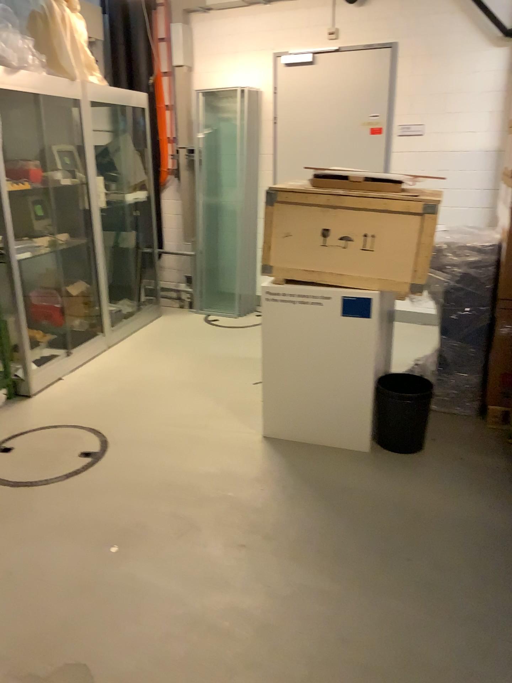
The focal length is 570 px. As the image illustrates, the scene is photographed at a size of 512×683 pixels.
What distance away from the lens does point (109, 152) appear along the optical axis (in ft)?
15.2

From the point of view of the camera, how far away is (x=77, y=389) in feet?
12.6

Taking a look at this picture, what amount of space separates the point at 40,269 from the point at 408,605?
3.02 meters

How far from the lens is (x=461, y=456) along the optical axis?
2939 millimetres

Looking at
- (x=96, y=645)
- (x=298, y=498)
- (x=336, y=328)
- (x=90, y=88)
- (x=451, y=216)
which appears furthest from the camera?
(x=451, y=216)

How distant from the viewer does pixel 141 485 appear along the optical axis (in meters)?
2.73

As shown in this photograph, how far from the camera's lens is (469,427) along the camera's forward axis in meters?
3.25

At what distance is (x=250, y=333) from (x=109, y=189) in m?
1.68

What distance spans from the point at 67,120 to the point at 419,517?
12.3 ft

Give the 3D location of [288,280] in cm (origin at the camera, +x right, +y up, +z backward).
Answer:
(17, 28, -291)

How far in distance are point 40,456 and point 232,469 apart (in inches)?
40.8

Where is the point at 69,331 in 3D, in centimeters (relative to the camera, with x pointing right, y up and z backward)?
(-139, 2, -424)

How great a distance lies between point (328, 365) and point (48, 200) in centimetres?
259

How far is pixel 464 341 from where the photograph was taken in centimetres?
328

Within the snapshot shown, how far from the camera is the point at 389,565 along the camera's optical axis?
2.18 meters

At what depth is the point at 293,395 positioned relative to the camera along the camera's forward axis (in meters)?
3.06

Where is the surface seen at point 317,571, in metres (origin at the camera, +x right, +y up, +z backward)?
(0.24, -0.90, -2.16)

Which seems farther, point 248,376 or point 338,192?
point 248,376

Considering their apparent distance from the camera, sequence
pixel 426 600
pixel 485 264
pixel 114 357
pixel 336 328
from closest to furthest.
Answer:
pixel 426 600
pixel 336 328
pixel 485 264
pixel 114 357

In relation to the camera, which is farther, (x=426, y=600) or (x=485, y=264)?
(x=485, y=264)

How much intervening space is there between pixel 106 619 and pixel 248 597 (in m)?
0.50

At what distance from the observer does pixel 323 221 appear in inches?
110

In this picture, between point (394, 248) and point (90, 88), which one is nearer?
point (394, 248)
